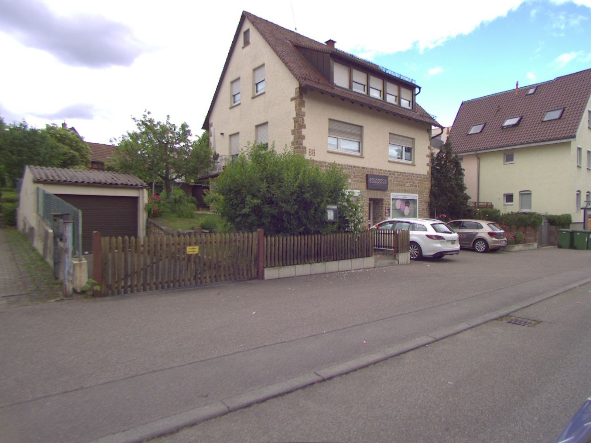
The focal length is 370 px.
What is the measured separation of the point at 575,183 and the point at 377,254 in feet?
66.6

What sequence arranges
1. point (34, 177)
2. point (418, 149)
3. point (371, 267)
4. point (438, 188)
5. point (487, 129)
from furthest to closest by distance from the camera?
point (487, 129) > point (438, 188) > point (418, 149) > point (34, 177) > point (371, 267)

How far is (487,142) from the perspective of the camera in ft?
93.4

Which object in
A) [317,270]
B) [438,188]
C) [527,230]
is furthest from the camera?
[438,188]

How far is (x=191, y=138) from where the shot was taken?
17136 mm

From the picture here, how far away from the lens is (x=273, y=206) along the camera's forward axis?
8905 mm

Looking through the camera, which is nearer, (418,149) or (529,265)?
(529,265)

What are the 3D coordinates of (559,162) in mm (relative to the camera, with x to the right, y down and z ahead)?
(18248, -3905, 24875)

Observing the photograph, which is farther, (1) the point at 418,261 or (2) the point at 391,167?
(2) the point at 391,167

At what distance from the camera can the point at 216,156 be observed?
1832 centimetres

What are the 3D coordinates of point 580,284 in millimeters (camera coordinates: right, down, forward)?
(7095, 1502, 8970)

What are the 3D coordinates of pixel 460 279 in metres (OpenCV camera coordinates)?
(4.15, 1.41, 9.13)

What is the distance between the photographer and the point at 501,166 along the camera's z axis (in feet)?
91.8

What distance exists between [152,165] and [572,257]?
19.0 meters

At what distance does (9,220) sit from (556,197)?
32238mm

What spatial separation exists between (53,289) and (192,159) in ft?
34.8

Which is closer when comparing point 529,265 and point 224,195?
point 224,195

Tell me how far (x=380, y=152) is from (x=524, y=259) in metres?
8.19

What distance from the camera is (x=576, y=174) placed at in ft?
79.6

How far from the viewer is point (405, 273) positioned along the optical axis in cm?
977

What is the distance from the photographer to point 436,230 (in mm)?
12666

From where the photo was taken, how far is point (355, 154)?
17.5m

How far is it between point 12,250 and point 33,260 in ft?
7.86
